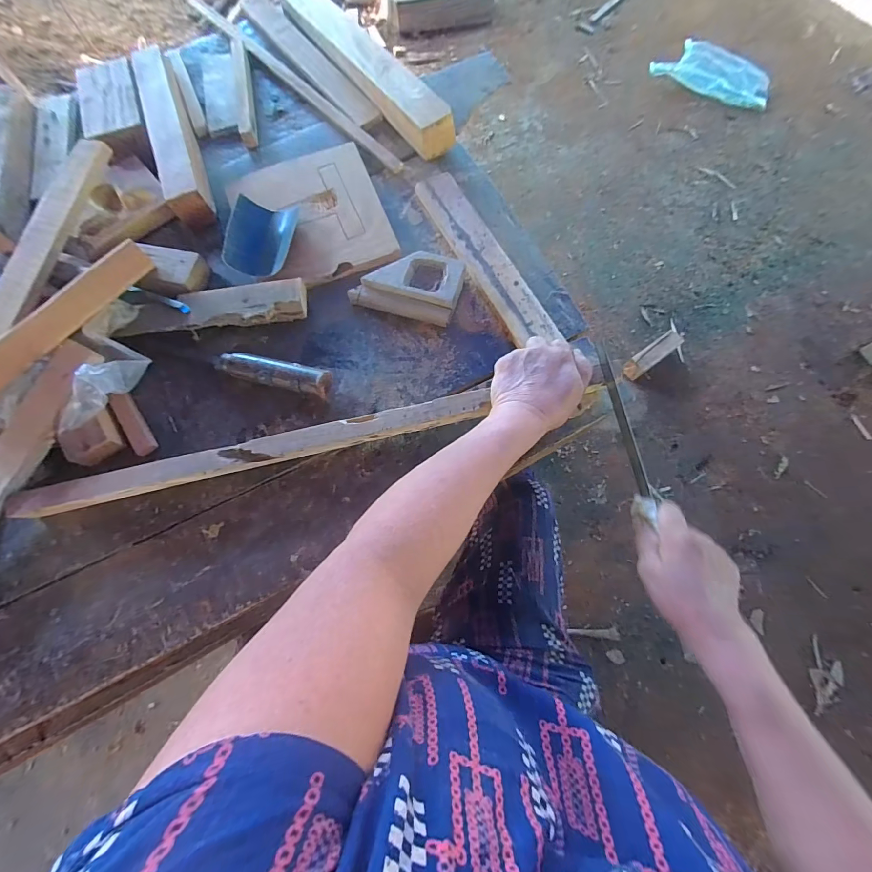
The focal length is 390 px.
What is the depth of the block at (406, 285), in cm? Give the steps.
Opposite edges: (349, 290), (452, 317)
Actual size ≈ 12.7 cm
Size in pixels = √((452 - 349)² + (317 - 290)²) = 106 px
Depth = focal length · actual size / size in pixels = 390 · 12.7 / 106 = 46.7 cm
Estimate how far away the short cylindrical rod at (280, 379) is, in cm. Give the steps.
Opposite edges: (216, 358), (331, 387)
Actual size ≈ 13.3 cm
Size in pixels = √((331 - 216)² + (387 - 358)²) = 119 px
Depth = focal length · actual size / size in pixels = 390 · 13.3 / 119 = 43.6 cm
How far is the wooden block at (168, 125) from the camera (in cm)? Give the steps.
Opposite edges: (148, 47), (196, 227)
Actual size ≈ 24.8 cm
Size in pixels = √((196 - 148)² + (227 - 47)²) = 186 px
Depth = focal length · actual size / size in pixels = 390 · 24.8 / 186 = 52.0 cm
